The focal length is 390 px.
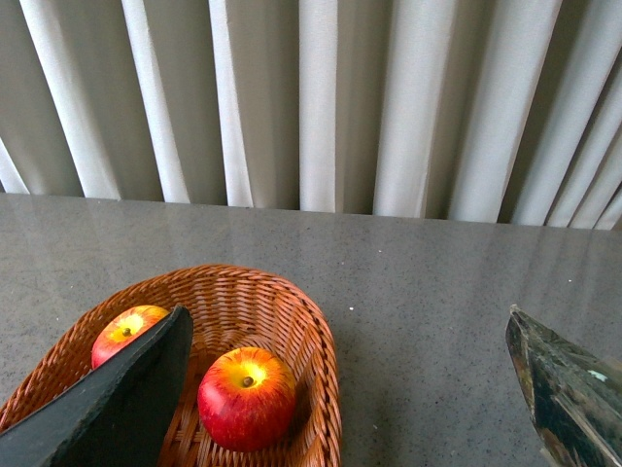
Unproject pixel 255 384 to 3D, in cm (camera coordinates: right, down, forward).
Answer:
(-3.9, 10.4, 27.5)

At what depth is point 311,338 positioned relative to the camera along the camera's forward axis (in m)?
0.334

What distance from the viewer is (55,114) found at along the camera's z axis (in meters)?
0.664

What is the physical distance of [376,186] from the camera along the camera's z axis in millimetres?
675

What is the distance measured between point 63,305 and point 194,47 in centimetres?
40.3

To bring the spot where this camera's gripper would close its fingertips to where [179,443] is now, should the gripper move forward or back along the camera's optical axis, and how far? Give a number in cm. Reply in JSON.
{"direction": "forward", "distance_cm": 20.4}

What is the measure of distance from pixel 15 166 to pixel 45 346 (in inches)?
17.45

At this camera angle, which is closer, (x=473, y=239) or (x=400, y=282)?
(x=400, y=282)

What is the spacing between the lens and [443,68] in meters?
0.530

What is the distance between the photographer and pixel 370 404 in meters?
0.357

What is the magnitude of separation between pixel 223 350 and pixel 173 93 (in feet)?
1.325

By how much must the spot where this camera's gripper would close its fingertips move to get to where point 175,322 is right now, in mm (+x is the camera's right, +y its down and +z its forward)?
(-40, -2, -12)

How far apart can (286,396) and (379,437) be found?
0.354ft

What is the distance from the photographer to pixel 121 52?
1.939 ft

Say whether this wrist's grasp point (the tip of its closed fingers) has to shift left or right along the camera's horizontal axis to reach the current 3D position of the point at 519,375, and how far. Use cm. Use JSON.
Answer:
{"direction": "right", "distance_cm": 4.2}

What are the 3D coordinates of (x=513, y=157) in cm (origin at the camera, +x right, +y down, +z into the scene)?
(31.2, -12.4, 59.1)

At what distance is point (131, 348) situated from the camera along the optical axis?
80mm

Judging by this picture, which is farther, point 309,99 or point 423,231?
point 423,231

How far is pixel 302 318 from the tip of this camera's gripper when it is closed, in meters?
0.263

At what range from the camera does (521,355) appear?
3.61 inches

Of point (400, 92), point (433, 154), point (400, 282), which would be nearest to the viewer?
point (400, 282)

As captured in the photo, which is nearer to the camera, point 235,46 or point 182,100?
point 235,46

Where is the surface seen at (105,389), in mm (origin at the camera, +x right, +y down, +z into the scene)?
(-36, 27, 68)

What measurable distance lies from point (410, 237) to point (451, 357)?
24.8 centimetres

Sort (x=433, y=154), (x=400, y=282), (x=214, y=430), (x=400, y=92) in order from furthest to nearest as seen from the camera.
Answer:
(x=433, y=154) → (x=400, y=92) → (x=400, y=282) → (x=214, y=430)

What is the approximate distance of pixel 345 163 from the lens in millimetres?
644

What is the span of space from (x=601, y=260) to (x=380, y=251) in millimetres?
327
